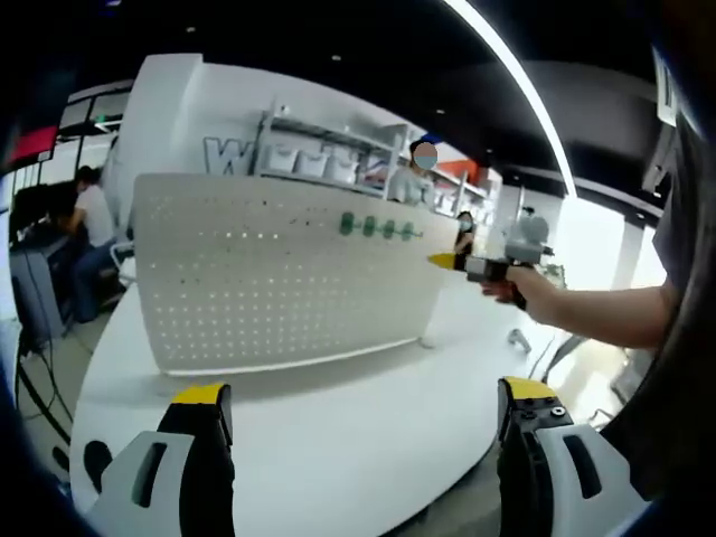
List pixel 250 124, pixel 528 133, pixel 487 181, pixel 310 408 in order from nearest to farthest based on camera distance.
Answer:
pixel 310 408 → pixel 250 124 → pixel 528 133 → pixel 487 181

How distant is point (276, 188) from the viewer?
0.338 m

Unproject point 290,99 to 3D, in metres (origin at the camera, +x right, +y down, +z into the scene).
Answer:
(-0.854, -2.090, 2.199)

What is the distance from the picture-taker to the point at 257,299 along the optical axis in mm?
388

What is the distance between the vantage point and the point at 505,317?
1.018m

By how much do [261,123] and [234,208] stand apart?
264.5 centimetres

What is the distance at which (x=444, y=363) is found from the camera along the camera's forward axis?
1.964 ft

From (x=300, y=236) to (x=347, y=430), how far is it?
1.135 ft

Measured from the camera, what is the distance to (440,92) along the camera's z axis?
226.1 cm

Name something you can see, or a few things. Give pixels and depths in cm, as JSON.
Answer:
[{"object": "white table", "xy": [336, 436], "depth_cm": 33.0}, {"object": "white perforated mounting plate", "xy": [280, 280], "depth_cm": 39.9}]

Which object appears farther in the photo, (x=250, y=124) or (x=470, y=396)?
(x=250, y=124)

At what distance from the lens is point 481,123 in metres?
2.741

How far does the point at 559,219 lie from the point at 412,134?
4.111 m

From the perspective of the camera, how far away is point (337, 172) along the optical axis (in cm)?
229.9

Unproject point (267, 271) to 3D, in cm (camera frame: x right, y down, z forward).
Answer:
(-15.8, -0.4, 38.0)

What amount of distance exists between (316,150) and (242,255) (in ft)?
9.000

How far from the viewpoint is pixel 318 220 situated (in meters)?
0.397

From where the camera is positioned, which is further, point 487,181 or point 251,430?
point 487,181
